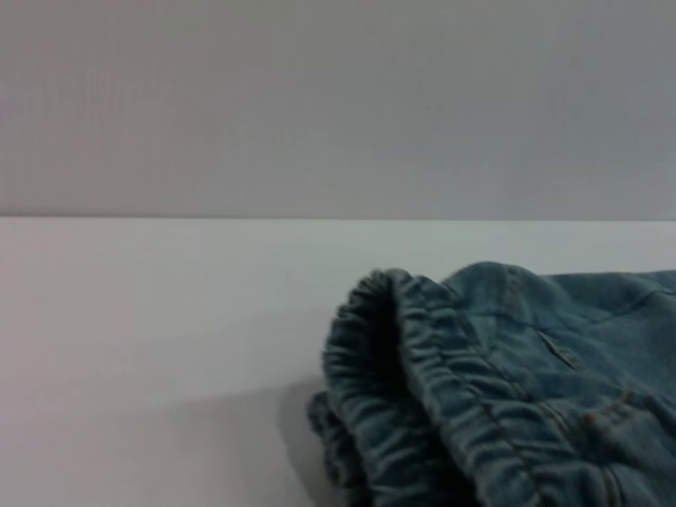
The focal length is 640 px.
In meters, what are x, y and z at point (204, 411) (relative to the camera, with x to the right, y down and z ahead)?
(-0.051, 0.063, 0.266)

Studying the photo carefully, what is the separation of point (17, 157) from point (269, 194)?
0.493 ft

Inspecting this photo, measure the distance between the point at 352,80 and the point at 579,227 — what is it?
0.271 m

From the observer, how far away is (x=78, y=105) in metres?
0.350

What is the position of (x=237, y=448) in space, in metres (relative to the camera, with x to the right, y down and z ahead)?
(-0.036, 0.074, 0.251)

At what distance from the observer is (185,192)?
404 mm

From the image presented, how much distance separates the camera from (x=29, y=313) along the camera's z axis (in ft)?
0.983

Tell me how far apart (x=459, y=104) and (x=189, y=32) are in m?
0.191

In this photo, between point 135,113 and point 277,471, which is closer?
point 277,471

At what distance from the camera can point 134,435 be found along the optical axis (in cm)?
24.7

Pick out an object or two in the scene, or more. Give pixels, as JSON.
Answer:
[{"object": "gathered waistband", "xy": [423, 401]}]

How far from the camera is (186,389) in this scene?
27.5 cm

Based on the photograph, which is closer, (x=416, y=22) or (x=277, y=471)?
(x=277, y=471)

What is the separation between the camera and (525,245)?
1.629ft

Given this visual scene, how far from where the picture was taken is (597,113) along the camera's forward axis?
50.5 centimetres

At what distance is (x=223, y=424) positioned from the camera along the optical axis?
26.1 centimetres

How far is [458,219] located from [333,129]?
0.492 ft
